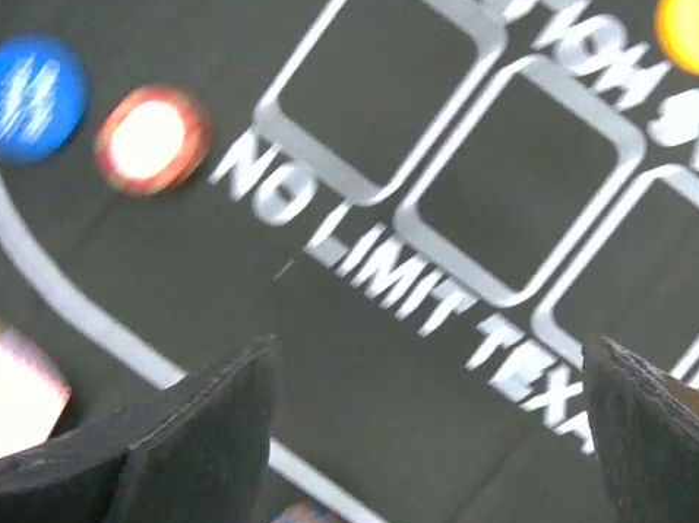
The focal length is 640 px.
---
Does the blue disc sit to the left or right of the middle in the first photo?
Left.
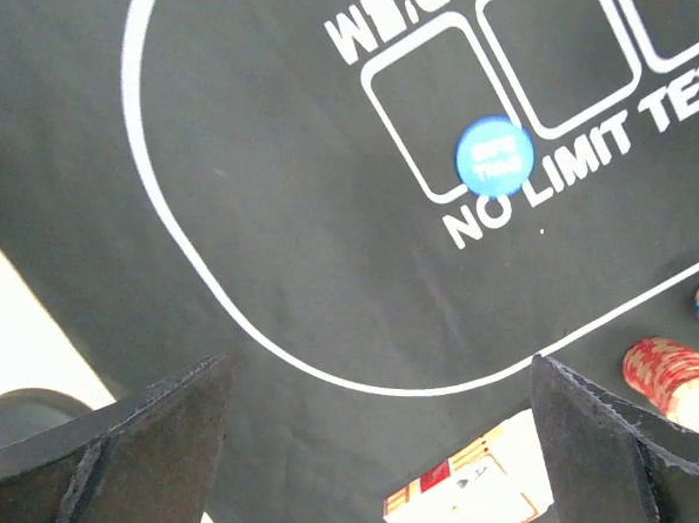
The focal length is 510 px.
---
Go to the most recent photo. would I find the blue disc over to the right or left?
Right.
